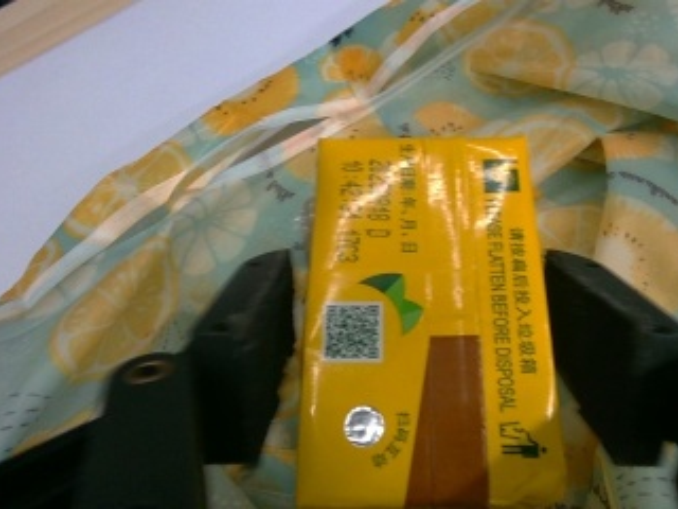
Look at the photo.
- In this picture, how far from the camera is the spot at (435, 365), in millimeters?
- roughly 72 millimeters
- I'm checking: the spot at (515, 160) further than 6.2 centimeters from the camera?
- yes
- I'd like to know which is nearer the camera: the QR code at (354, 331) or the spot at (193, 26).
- the QR code at (354, 331)
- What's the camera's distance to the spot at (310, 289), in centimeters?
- roughly 7.5 centimeters
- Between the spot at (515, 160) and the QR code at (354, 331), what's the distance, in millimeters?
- roughly 43 millimeters
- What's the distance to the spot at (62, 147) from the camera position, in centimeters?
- roughly 24.4 centimeters
